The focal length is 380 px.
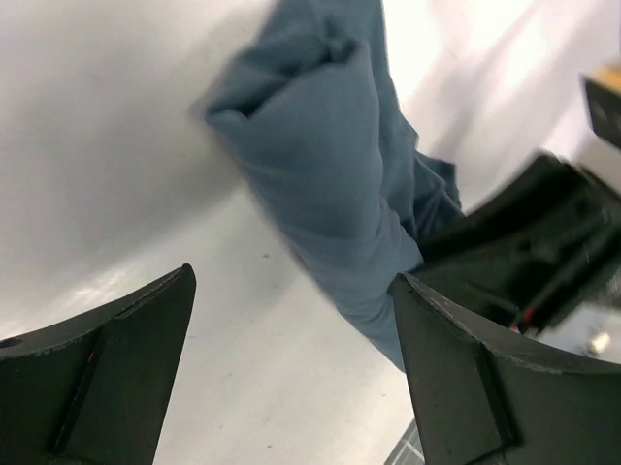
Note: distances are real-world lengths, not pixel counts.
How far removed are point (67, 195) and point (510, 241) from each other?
0.220m

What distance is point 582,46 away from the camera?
450mm

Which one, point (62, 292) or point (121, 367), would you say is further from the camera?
point (62, 292)

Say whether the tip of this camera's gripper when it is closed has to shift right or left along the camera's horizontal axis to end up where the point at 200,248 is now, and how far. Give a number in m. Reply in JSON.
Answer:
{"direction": "left", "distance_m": 0.051}

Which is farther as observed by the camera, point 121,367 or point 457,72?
point 457,72

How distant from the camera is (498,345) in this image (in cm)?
7.9

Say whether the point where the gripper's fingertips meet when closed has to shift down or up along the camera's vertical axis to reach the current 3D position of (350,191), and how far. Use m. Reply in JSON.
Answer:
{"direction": "up", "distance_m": 0.038}

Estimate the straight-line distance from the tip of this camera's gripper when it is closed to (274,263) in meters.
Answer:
0.083

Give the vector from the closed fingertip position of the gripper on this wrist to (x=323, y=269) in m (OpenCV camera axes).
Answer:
(0.014, 0.001, 0.053)

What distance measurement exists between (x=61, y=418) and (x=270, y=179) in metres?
0.118

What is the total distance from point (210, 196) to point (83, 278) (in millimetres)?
69

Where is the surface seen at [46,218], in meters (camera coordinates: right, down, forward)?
(-0.106, -0.007, 0.151)

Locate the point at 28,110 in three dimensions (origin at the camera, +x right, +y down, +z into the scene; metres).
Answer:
(-0.105, -0.046, 0.140)

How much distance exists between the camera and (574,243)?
0.629 feet

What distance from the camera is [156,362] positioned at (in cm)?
11.3

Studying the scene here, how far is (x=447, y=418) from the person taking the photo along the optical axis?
9.1cm

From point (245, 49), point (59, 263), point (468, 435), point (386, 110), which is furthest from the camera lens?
point (386, 110)

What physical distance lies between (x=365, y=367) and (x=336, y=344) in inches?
1.98

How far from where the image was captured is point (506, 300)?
215 millimetres

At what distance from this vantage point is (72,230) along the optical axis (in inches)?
6.23

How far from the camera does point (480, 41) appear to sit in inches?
12.43

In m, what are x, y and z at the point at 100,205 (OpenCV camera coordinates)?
(-0.090, -0.013, 0.163)

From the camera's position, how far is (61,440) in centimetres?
7.2

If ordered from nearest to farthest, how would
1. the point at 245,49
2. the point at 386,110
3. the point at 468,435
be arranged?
the point at 468,435, the point at 245,49, the point at 386,110

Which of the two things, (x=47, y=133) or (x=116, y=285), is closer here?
(x=47, y=133)

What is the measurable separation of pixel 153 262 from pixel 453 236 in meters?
0.178

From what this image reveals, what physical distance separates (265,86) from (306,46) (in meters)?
0.031
